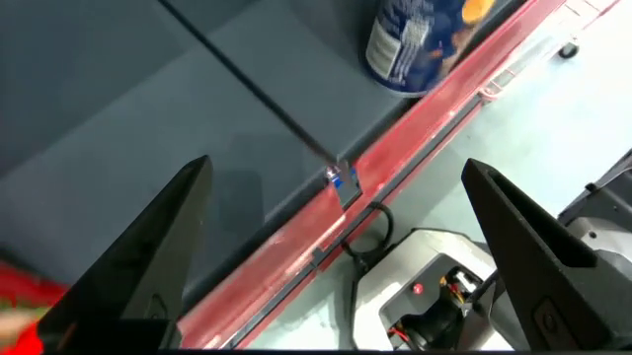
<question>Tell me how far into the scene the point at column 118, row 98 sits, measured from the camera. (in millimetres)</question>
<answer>Depth: 216 mm.</answer>
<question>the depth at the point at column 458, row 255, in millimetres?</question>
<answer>Its depth is about 949 mm.</answer>
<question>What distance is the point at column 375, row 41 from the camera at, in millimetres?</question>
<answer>Somewhere near 204 mm.</answer>
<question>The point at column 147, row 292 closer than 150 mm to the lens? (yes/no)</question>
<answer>yes</answer>
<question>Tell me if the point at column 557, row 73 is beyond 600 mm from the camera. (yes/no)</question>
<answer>yes</answer>
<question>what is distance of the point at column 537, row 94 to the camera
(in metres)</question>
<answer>1.379 m from the camera.</answer>
